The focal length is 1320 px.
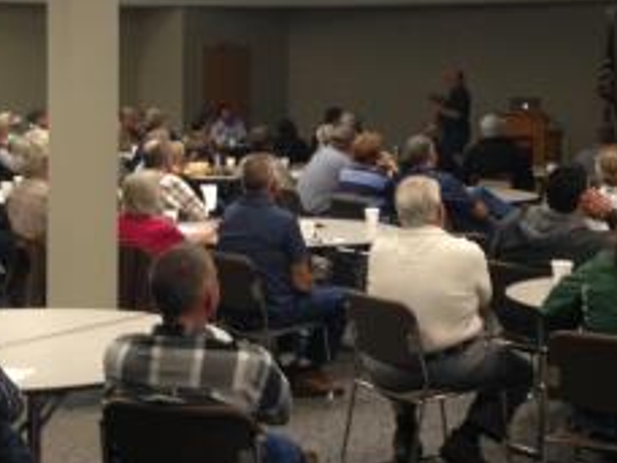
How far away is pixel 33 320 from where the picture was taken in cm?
458

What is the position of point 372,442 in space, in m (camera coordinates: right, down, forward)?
(0.28, 0.91, 5.79)

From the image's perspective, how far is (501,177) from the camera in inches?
482

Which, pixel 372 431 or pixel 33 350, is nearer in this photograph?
pixel 33 350

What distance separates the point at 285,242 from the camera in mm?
6118

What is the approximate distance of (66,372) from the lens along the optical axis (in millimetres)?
3786

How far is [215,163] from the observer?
12.0 m

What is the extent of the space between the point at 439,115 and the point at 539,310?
920 cm

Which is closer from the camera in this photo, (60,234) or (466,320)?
(466,320)

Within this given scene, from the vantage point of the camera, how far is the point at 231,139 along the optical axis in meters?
14.5

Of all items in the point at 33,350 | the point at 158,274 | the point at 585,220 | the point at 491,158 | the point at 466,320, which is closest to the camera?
the point at 158,274

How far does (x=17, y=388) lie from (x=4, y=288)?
574 cm

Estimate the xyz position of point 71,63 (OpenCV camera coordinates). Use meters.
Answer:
(-1.21, -0.86, 6.67)

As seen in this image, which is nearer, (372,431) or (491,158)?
(372,431)

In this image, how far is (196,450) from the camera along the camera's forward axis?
3.35 metres

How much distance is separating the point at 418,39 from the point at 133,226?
36.6ft

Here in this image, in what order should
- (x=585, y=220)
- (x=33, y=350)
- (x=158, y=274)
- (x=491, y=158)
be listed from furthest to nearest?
(x=491, y=158) > (x=585, y=220) > (x=33, y=350) > (x=158, y=274)

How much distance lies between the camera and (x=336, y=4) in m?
16.5

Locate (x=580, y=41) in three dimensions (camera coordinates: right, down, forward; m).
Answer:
(3.30, -2.30, 15.85)

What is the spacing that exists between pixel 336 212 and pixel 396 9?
9.21m

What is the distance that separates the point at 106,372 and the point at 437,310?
1834 millimetres

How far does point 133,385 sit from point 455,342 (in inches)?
74.7

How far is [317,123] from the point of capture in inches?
717
